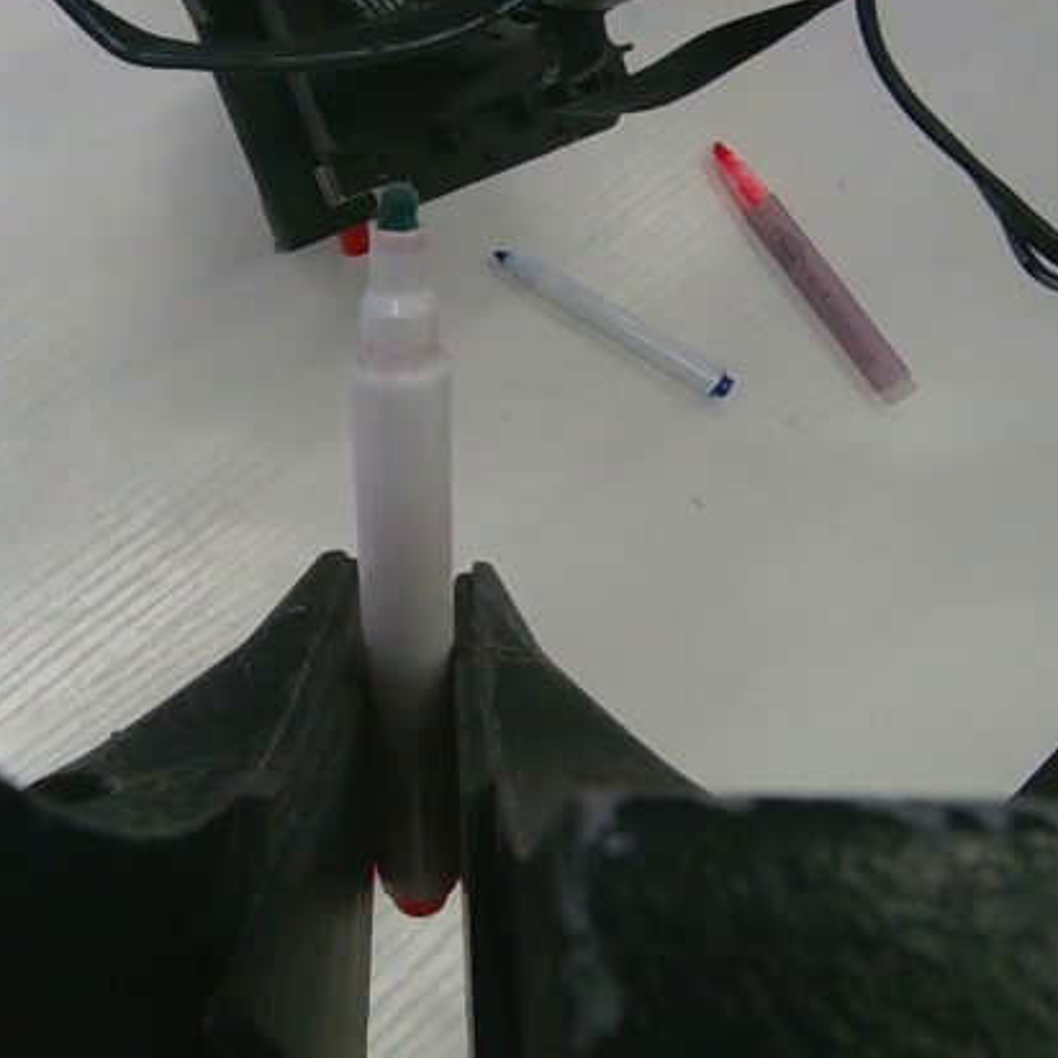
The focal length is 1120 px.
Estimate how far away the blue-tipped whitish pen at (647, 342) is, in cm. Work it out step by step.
Actual size: about 8.7 cm
Edge pixels: (494, 254), (730, 391)
Size in pixels = sqrt((730 - 494)^2 + (391 - 254)^2) = 273 px
Distance from the camera = focal length * actual size / size in pixels = 1120 * 8.7 / 273 = 35.7 cm
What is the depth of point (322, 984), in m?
0.092
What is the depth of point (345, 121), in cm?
23.4
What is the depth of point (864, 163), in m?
0.392
